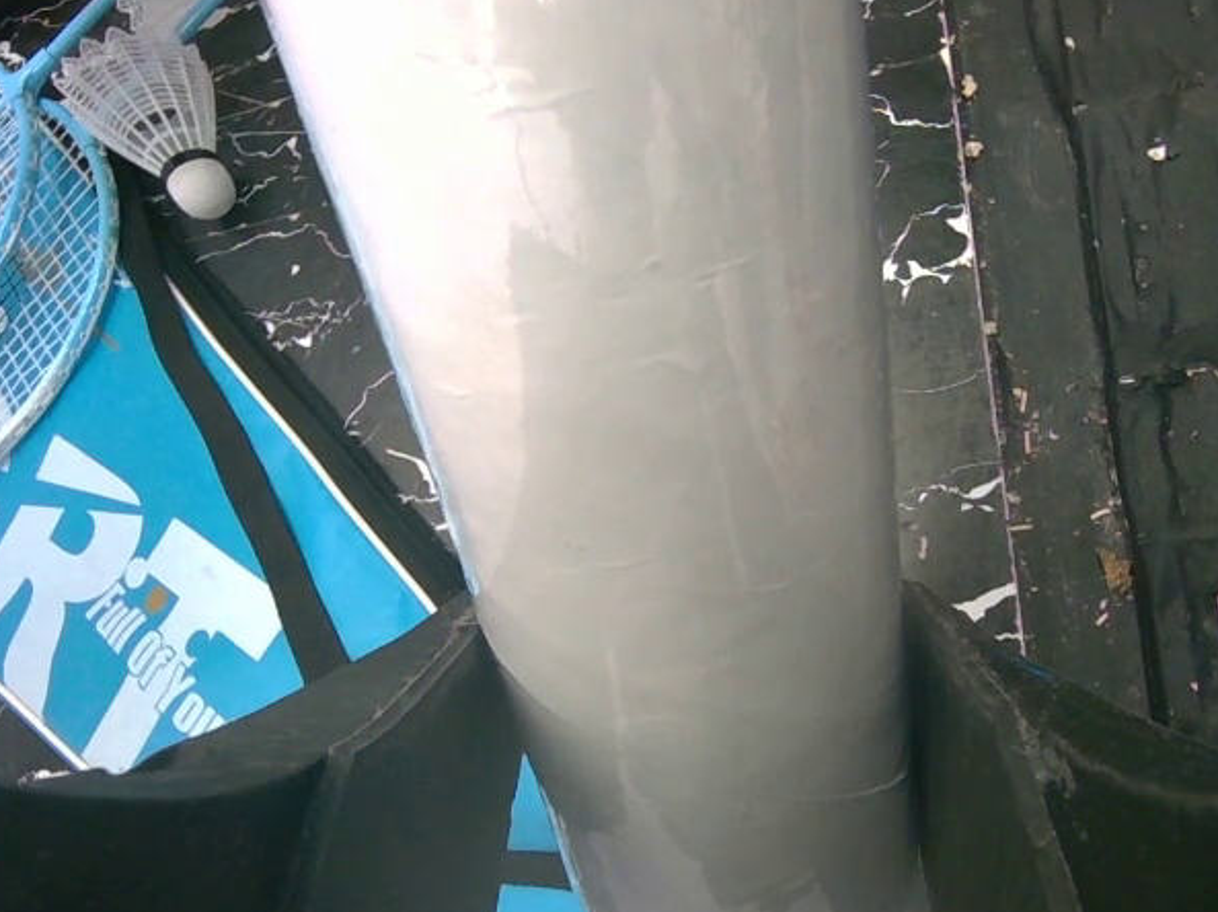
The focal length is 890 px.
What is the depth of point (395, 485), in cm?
35.5
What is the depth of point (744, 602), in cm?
9.4
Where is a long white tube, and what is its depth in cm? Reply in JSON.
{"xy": [594, 144], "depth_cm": 7.4}
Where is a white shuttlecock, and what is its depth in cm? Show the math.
Pixel: (136, 77)
Edge pixels: (127, 158), (207, 63)
Size in the image = sqrt((207 - 127)^2 + (158 - 63)^2) = 124 px
True size: about 5.8 cm
Depth = focal length * true size / size in the image = 890 * 5.8 / 124 = 41.6 cm
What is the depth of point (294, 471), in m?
0.359
